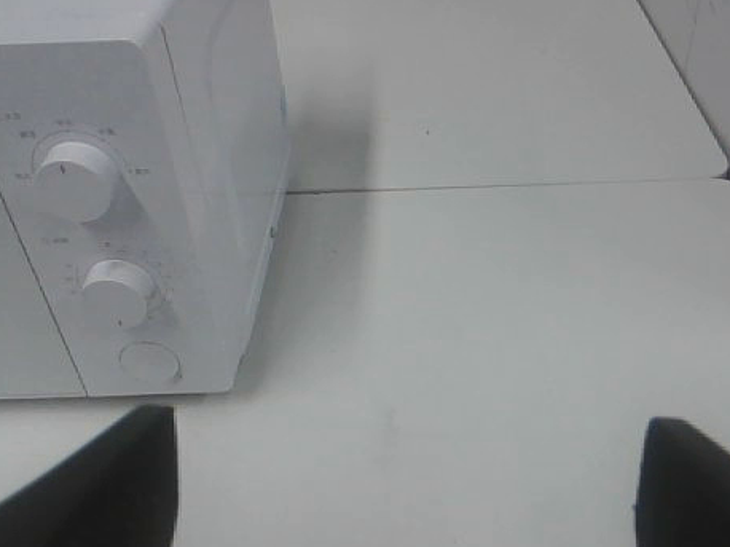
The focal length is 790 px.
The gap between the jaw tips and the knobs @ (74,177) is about 32.1 centimetres.
